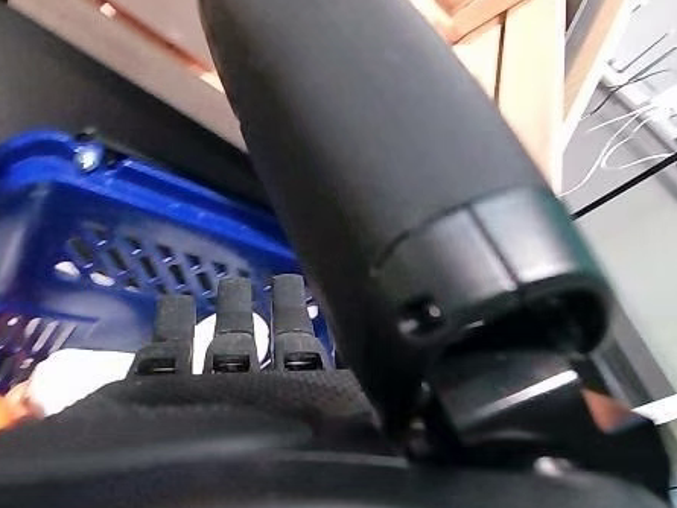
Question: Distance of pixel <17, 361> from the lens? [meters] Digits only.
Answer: 0.373

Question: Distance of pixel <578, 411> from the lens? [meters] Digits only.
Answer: 0.060

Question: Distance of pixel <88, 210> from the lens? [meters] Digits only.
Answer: 0.288

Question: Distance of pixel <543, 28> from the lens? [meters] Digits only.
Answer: 0.481

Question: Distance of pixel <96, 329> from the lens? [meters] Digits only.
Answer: 0.389

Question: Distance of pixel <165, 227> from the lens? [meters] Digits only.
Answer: 0.317

